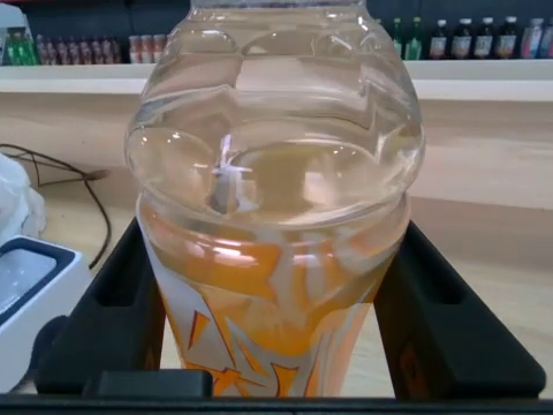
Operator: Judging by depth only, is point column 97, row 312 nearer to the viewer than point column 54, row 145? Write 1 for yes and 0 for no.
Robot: 1
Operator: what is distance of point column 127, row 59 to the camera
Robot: 211.7 centimeters.
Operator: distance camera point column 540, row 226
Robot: 47.1 centimeters.
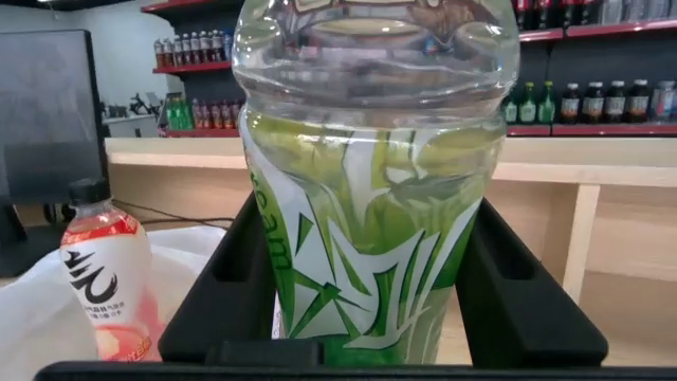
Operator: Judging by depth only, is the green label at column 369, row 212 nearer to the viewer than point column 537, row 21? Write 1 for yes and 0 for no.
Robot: 1
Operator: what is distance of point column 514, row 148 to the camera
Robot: 43.6 centimeters.
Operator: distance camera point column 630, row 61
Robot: 156.3 centimeters.
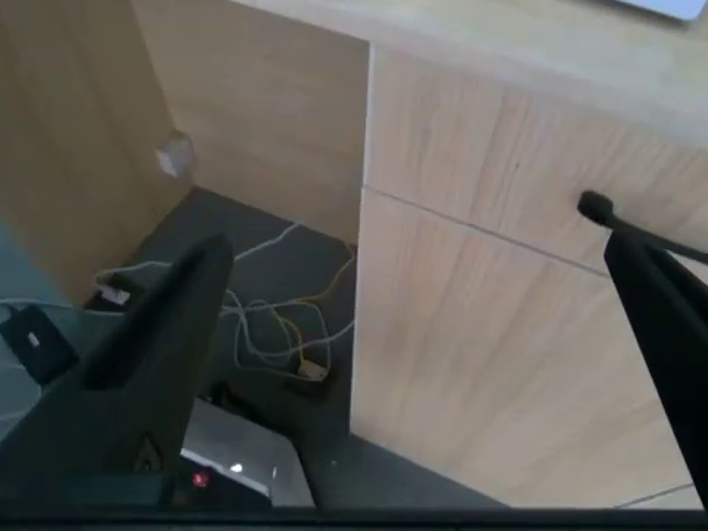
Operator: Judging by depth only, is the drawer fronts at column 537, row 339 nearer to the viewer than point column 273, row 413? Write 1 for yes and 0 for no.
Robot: 1
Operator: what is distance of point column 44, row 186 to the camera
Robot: 107.1 centimeters.
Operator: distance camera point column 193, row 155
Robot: 141.8 centimeters.
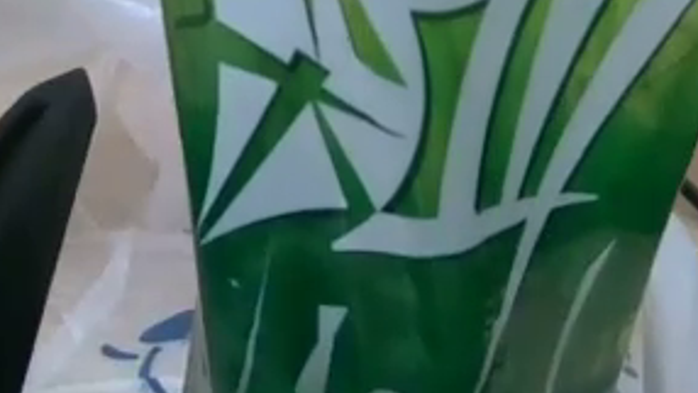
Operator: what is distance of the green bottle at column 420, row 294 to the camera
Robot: 8.0 centimeters.
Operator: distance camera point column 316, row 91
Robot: 7.1 centimeters.
